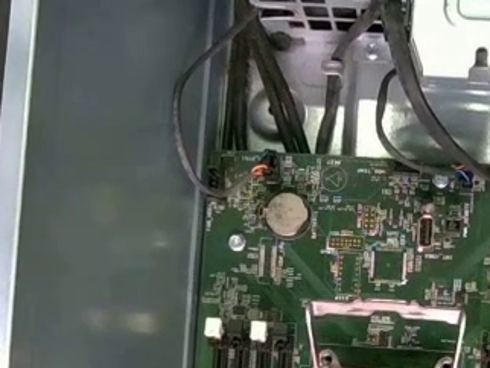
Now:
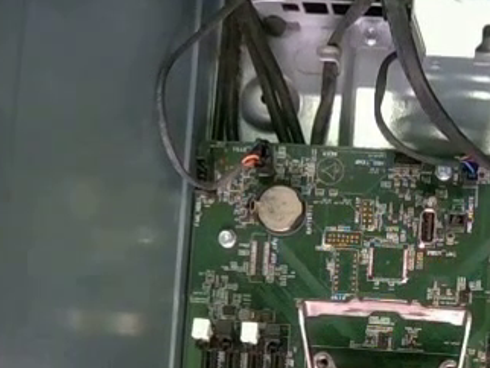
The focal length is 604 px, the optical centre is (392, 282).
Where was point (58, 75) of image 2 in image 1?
[88, 95]
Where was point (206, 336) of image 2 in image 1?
[217, 335]
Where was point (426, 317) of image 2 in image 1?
[425, 316]
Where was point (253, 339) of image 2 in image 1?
[261, 337]
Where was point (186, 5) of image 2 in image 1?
[199, 23]
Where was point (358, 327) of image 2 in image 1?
[360, 326]
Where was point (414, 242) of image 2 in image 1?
[413, 246]
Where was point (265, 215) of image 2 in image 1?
[273, 220]
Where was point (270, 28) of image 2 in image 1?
[276, 43]
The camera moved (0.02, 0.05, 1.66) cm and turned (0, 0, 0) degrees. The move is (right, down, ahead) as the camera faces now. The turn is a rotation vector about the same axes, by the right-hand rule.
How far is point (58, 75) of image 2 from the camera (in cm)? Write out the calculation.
Same point in image 1: (88, 95)
Lens distortion: small
Without the rotation = (88, 95) rotated by (0, 0, 0) degrees = (88, 95)
Disparity in x = 88 - 58 = 30 px
Pixels from centre = 88 - 392 = -304 px
Depth = (focal length × move right - pixels from centre × move ahead) / disparity = (604 × 0.02 - (-304) × 1.66) / 30 = (12.08 - (-504.64)) / 30 = 516.72 / 30 = 17.2 cm
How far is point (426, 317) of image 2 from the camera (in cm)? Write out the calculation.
Same point in image 1: (425, 316)
Lens distortion: small
Without the rotation = (425, 316) rotated by (0, 0, 0) degrees = (425, 316)
Disparity in x = 425 - 426 = -1 px, too small to triangulate
Depth by eye ≈ 26.5 cm
